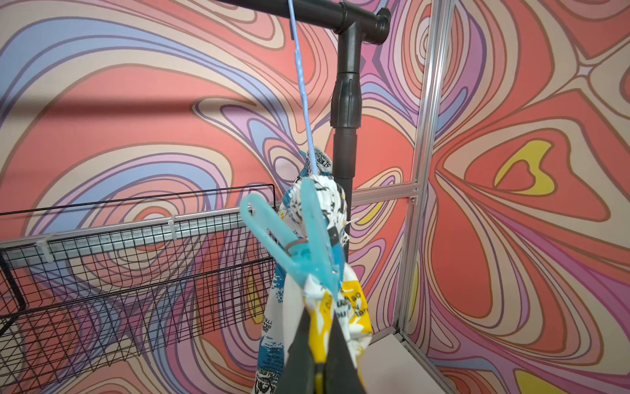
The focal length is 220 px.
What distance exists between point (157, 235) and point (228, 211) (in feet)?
0.373

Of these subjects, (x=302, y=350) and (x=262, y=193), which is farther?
(x=262, y=193)

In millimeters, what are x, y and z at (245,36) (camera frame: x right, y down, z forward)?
(-122, -254, 379)

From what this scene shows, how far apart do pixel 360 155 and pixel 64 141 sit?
51.6 cm

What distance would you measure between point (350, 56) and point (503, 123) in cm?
39.8

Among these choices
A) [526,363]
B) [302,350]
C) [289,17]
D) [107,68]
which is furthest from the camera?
[526,363]

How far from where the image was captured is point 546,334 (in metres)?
0.406

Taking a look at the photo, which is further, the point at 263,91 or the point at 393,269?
the point at 393,269

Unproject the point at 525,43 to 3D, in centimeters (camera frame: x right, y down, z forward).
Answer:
(37.0, -24.9, 38.7)

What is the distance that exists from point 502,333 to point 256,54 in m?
0.729

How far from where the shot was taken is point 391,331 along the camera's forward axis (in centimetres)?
71.8

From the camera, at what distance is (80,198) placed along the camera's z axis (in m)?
0.334

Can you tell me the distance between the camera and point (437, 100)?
1.771ft

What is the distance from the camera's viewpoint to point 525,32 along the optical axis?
38.5cm

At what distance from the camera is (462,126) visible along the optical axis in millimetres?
501

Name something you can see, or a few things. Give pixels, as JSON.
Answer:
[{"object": "newspaper-print shorts", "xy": [355, 306]}, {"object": "blue hanger", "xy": [301, 85]}, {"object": "light-blue clothespin", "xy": [299, 255]}]

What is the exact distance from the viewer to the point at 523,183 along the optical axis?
41.1 centimetres

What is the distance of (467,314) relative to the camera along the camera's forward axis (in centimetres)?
54.0
